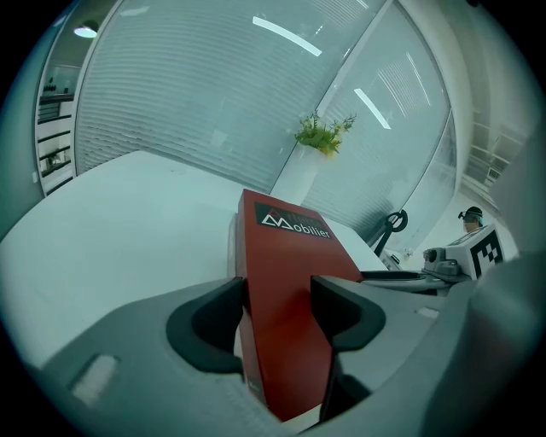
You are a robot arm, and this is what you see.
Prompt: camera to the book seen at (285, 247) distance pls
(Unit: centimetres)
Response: Approximately 12.1 cm.

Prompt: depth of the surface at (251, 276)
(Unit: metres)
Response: That's 0.093 m.

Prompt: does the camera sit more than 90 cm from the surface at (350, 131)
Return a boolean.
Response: false

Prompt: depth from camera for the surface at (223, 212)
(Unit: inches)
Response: It's roughly 12.2 in from the lens.

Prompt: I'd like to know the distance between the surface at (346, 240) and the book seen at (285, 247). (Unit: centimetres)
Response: Close to 57.4 cm.

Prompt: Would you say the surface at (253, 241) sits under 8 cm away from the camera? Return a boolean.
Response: false

